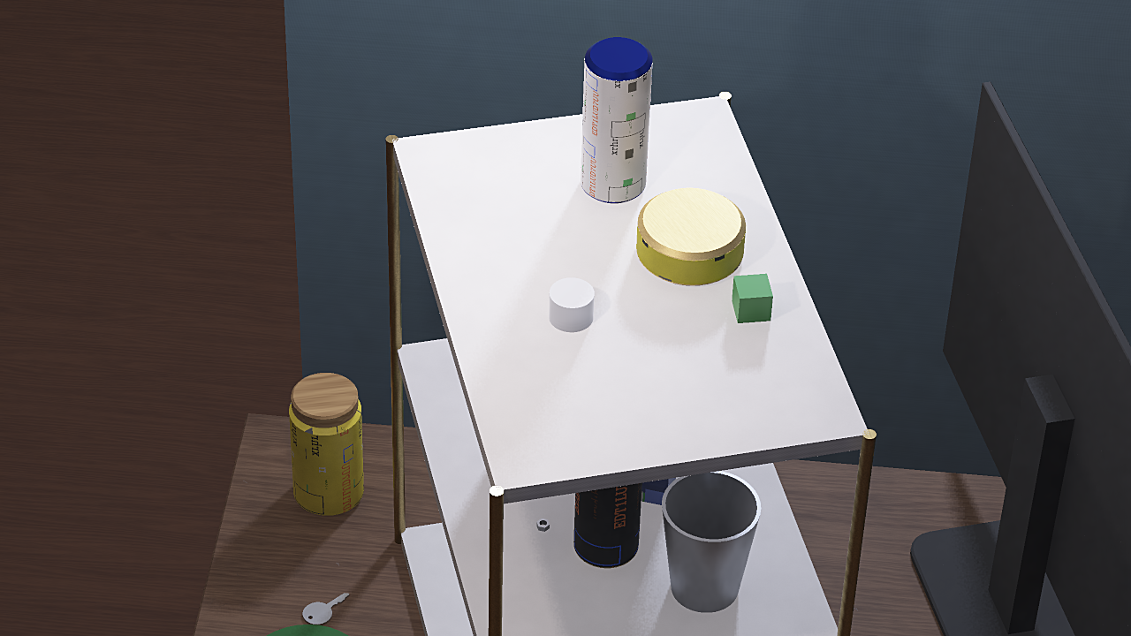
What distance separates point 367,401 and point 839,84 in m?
0.698

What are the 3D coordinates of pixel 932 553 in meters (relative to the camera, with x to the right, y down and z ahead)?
(0.340, 0.218, 2.848)

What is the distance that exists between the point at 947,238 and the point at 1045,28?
0.288m

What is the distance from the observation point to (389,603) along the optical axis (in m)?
2.801

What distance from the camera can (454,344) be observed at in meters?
2.351

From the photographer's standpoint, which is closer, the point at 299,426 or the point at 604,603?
the point at 604,603

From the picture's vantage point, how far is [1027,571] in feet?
8.933

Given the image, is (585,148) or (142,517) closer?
(585,148)

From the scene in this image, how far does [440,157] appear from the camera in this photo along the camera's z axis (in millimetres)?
2512

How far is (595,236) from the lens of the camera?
244.6 centimetres

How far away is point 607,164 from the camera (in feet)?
8.014

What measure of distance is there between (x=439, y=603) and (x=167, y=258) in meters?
1.478

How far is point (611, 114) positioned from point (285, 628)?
62.1 centimetres

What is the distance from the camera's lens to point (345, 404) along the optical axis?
280.0cm

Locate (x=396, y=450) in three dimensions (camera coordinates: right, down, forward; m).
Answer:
(-0.152, 0.120, 2.771)

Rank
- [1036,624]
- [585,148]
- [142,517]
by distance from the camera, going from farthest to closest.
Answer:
1. [142,517]
2. [1036,624]
3. [585,148]

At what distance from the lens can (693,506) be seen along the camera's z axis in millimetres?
2468
